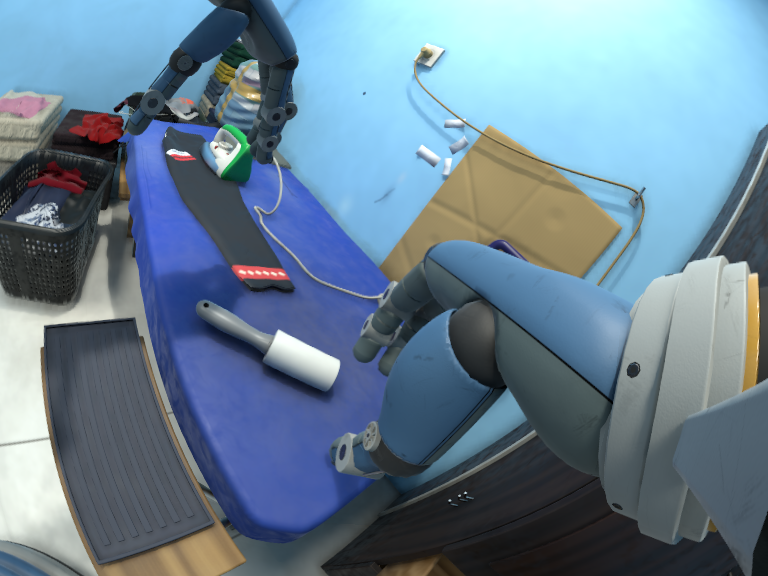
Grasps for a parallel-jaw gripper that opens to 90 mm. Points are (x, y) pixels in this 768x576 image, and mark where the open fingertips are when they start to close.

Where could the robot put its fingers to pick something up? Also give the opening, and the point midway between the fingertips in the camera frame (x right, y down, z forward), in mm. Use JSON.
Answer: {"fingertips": [[251, 361], [264, 328]], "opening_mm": 70, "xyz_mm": [-176, 79, 393]}

